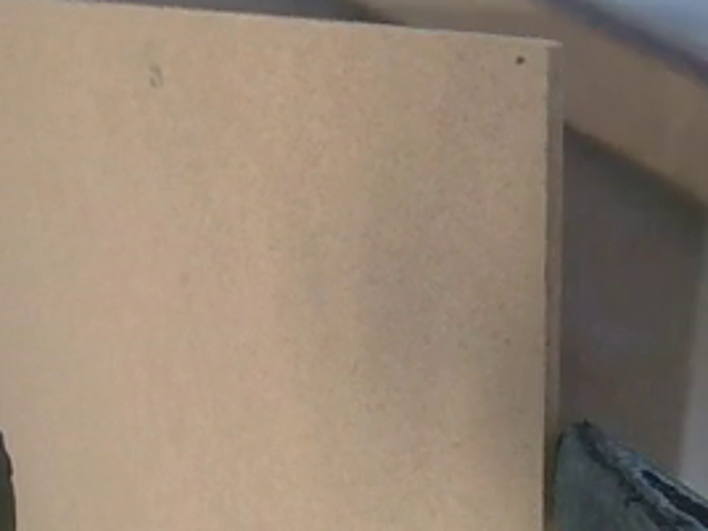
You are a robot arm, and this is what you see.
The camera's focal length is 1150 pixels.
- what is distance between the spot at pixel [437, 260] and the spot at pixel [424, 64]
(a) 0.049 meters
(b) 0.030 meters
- (b)
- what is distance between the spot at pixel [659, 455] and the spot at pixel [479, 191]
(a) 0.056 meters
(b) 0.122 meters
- (a)
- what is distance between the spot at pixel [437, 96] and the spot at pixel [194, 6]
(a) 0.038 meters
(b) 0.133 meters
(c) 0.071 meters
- (b)
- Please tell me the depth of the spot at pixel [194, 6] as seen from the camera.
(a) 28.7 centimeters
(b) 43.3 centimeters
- (a)
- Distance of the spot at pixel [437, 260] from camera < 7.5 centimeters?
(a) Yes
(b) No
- (b)
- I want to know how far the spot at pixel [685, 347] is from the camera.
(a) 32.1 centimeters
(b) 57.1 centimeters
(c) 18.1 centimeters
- (c)
